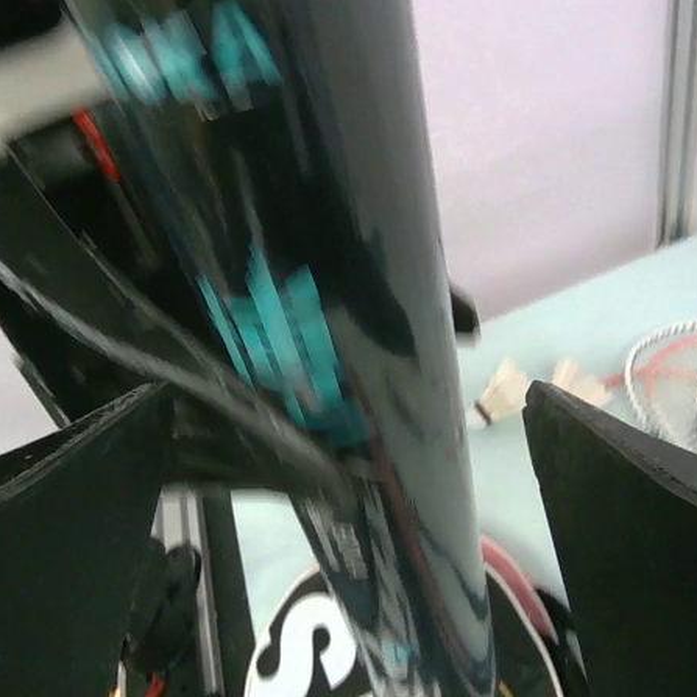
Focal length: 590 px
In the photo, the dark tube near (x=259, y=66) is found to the left of the gripper.
